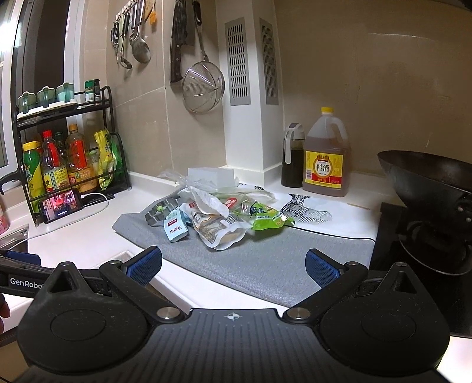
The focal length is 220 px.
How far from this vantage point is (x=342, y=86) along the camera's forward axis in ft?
1.786

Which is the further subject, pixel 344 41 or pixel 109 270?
pixel 344 41

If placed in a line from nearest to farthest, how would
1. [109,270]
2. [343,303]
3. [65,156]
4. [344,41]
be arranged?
1. [343,303]
2. [109,270]
3. [344,41]
4. [65,156]

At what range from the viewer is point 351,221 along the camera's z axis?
0.432m

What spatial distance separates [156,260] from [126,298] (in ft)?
0.193

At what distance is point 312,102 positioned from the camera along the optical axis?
0.618 metres

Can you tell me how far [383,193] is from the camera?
570mm

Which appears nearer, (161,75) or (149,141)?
(161,75)

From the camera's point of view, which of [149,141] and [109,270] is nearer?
[109,270]

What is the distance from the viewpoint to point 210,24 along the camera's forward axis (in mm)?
547

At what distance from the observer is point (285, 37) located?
1.897 feet

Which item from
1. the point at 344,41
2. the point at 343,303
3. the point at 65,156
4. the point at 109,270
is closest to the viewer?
the point at 343,303

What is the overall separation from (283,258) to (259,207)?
0.409ft

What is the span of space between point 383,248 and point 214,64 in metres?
0.633

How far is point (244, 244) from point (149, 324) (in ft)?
1.101

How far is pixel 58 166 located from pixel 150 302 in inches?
30.51

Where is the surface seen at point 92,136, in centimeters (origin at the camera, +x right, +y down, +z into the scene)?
(-60.7, -26.6, 75.8)

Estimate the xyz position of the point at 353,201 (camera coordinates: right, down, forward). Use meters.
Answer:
(0.312, 0.007, 0.534)

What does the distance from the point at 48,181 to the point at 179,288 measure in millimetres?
629

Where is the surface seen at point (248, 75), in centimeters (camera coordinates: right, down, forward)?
(3.3, -36.9, 58.1)

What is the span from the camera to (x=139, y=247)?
410 mm

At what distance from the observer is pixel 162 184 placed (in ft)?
2.075

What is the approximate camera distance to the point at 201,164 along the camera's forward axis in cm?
66.6
